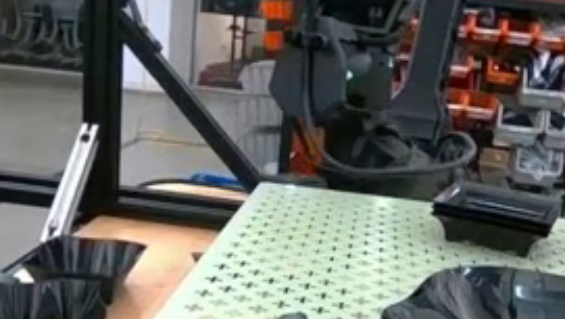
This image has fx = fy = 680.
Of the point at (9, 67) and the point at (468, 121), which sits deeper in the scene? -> The point at (9, 67)
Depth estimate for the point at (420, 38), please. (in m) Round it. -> 0.7 meters
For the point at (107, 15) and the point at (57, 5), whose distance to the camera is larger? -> The point at (57, 5)
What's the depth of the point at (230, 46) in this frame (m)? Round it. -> 4.9 meters
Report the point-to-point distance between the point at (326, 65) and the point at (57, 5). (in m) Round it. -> 4.8 meters
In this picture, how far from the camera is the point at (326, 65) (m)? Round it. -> 0.5 meters
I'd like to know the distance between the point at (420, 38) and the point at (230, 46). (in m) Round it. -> 4.2 meters
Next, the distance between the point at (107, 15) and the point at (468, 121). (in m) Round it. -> 1.8 meters
